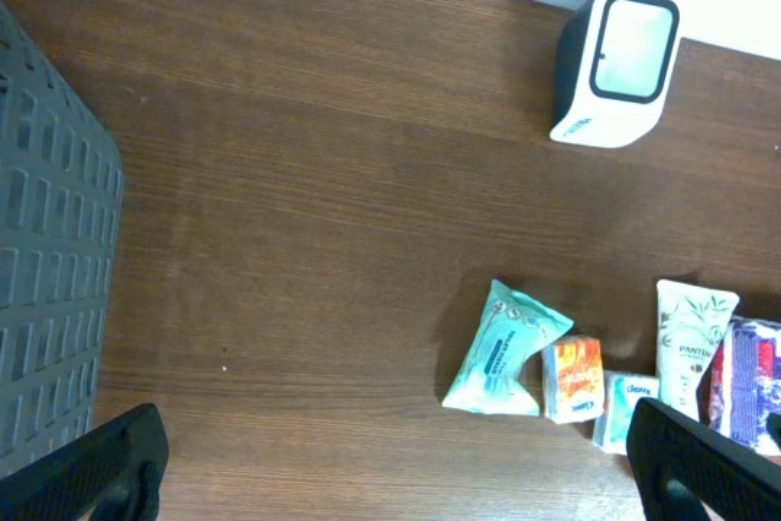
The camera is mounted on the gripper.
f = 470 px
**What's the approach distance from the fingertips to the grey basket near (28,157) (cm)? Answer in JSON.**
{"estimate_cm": 14.8}

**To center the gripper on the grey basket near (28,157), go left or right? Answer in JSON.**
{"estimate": "left"}

